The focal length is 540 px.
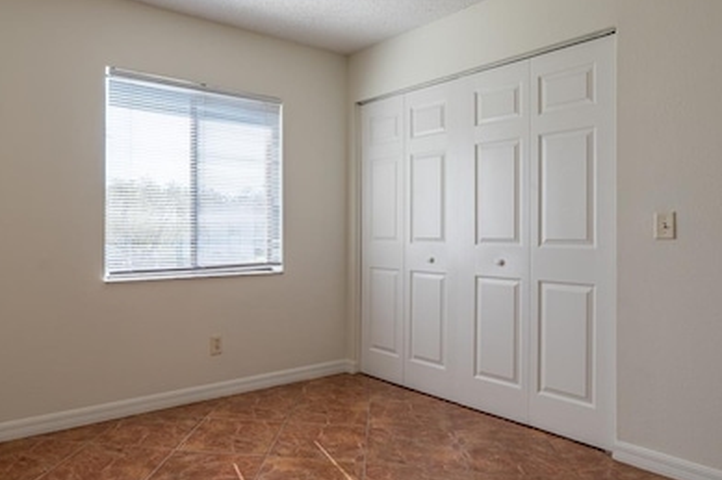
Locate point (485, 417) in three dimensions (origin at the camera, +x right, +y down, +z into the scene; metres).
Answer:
(0.73, 1.06, 3.36)

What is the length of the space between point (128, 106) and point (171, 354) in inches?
61.8

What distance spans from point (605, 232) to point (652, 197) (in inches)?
11.6

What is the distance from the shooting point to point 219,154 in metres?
3.63

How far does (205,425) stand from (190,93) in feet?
6.82

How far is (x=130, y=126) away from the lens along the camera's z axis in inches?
126

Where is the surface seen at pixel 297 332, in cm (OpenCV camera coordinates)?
(-48, 69, 403)

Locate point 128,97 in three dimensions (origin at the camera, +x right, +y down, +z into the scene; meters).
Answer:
(-1.43, -0.88, 3.19)

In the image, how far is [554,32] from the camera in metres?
3.03

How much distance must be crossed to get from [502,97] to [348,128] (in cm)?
137

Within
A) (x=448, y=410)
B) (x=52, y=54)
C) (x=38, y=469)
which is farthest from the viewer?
(x=448, y=410)

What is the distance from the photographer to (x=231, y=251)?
370 cm

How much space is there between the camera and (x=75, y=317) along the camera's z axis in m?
2.95

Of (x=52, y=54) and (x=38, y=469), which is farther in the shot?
(x=52, y=54)

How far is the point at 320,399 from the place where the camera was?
3606mm

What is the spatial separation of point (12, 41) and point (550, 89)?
293 cm

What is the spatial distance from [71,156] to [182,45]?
1037mm

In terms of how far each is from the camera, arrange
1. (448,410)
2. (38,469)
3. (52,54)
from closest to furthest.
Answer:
(38,469) → (52,54) → (448,410)

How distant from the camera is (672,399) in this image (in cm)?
263

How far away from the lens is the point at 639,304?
2.73m

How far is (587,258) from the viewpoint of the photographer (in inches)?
117
